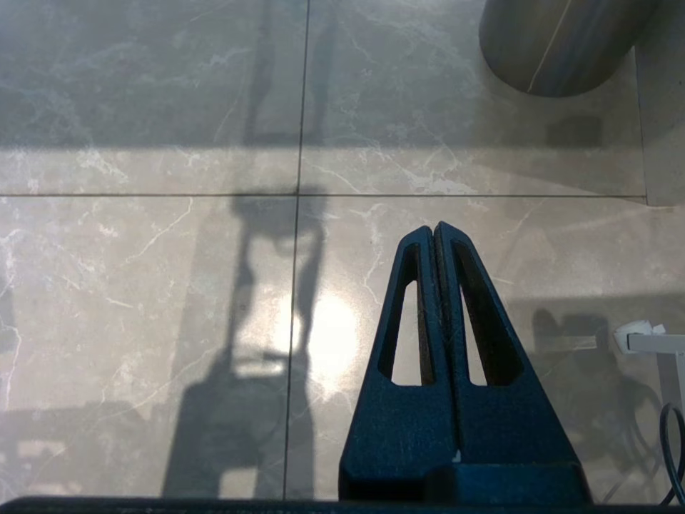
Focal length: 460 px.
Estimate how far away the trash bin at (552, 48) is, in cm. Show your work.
True size ~ 19.5 cm
Opposite edges: (481, 48), (629, 48)
Apparent size = 629 - 481 = 148 px
Distance from the camera = focal length * true size / apparent size = 460 * 19.5 / 148 = 60.6 cm
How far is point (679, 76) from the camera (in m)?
0.55
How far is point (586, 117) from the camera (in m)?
0.66
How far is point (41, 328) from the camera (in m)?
0.64
